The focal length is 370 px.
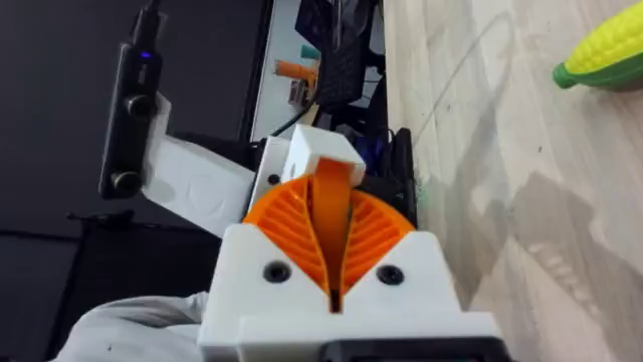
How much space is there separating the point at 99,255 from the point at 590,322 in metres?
2.071

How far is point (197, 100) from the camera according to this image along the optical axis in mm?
2447

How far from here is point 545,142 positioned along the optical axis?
25.5cm

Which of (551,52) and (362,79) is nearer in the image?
(551,52)

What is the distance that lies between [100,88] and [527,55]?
249.1 centimetres

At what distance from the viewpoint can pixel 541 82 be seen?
0.874ft

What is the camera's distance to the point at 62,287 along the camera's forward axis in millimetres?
1936

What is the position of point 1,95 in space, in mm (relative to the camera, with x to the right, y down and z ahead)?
(-1844, -460, 2087)

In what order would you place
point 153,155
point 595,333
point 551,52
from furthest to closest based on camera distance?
point 153,155 > point 551,52 > point 595,333

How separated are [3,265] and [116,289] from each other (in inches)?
26.59

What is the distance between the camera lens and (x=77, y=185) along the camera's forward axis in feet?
6.806

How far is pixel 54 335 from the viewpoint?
1.697m

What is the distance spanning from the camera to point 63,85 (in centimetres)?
217.0

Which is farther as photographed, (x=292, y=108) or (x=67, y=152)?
(x=292, y=108)

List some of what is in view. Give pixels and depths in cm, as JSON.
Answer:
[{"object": "corn", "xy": [608, 50], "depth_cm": 18.5}]

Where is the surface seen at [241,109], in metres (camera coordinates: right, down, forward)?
(-0.573, -0.455, 2.502)

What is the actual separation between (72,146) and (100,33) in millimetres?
737

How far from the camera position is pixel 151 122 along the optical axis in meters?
0.288
